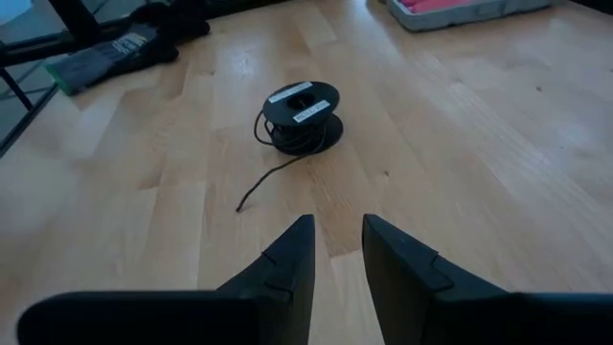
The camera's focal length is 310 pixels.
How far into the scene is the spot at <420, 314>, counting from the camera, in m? 0.062 meters.
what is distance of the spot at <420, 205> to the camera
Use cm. 21.5 centimeters.
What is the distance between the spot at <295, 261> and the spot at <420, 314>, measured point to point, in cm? 2.8 centimeters.
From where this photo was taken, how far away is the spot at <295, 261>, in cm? 7.0 centimeters.
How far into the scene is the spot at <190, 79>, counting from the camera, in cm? 41.6 centimeters.
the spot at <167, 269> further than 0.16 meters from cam Yep.
